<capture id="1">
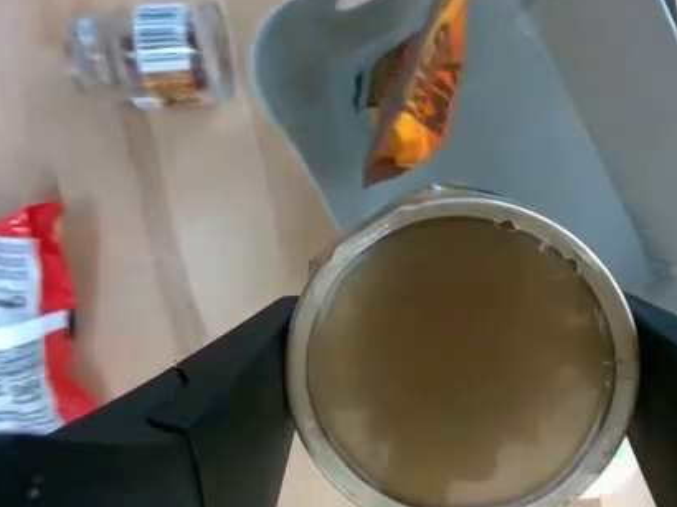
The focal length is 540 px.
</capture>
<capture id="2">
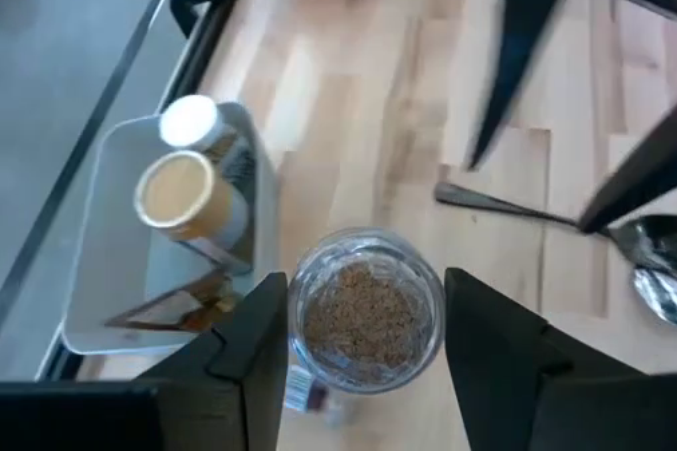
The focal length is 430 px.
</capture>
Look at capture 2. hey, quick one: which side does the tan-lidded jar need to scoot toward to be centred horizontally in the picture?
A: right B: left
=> A
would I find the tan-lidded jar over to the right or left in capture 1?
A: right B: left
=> A
